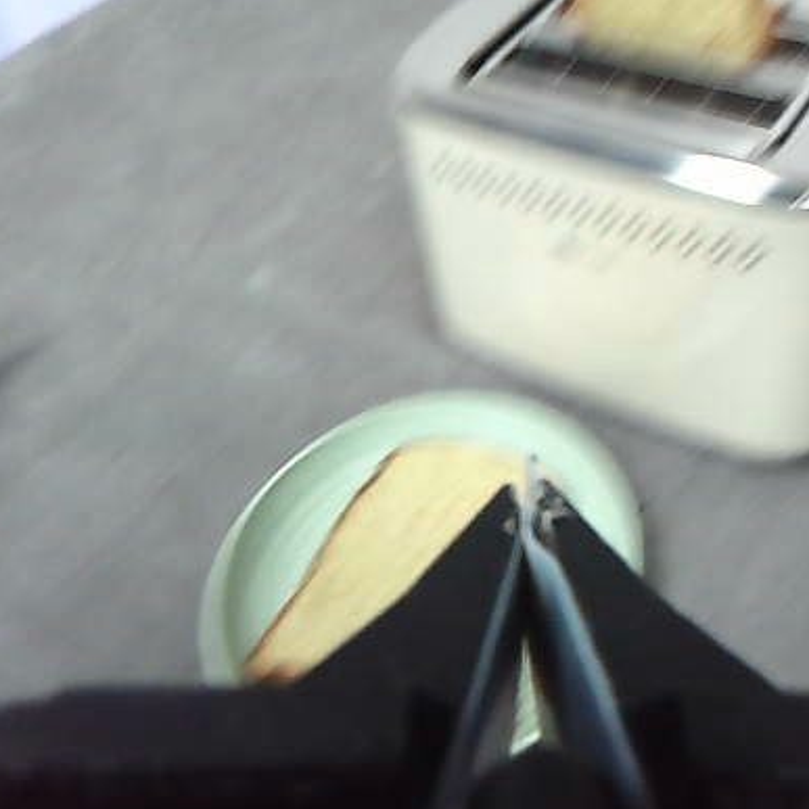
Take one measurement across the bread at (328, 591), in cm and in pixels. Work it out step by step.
Real size ≈ 15.1 cm
Opposite edges: (245, 675), (474, 446)
Size in the image = √((474 - 245)² + (675 - 446)²) = 324 px
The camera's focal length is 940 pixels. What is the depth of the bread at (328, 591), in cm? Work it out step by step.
Distance = focal length · real size / size in the image = 940 · 15.1 / 324 = 43.8 cm
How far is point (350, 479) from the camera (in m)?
0.50
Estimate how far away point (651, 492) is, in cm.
48.8
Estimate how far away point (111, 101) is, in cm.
82.1
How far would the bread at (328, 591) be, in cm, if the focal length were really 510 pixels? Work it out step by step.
Distance = focal length · real size / size in the image = 510 · 15.1 / 324 = 23.8 cm
